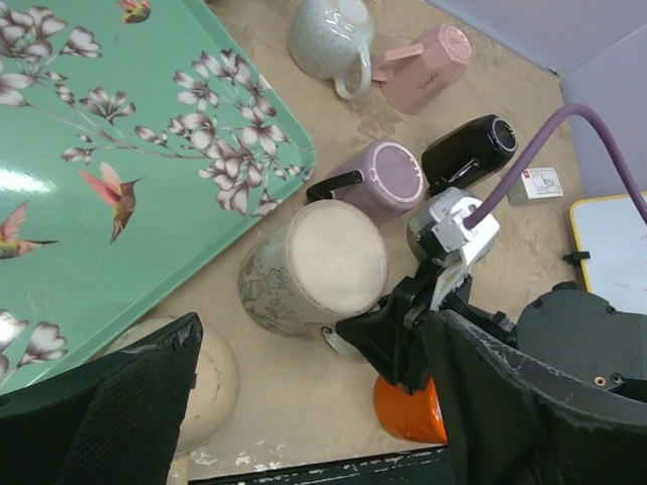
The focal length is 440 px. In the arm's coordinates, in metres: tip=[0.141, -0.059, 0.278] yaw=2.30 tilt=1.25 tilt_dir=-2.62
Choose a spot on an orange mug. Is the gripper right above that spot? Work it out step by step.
Orange mug: pixel (408, 413)
Spot straight below the gripper: (159, 371)
Gap right in the image ≈ 0.229 m
Gap up in the image ≈ -0.033 m
Image right, in the arm's axes = (cos(yaw), sin(yaw)) = (cos(2.30), sin(2.30)) = (-0.666, 0.746)
Image up, in the arm's axes = (-sin(yaw), cos(yaw)) = (-0.746, -0.666)
Move = gap right · image right + gap up · image up = 0.229 · (-0.666, 0.746) + (-0.033) · (-0.746, -0.666) = (-0.128, 0.193) m
Target = tip + move = (0.141, -0.059) + (-0.128, 0.193) = (0.013, 0.134) m
Distance to move = √((-0.128)² + 0.193²) = 0.232 m
Lined up (within 0.02 m)? 0.232 ≥ 0.02, so no
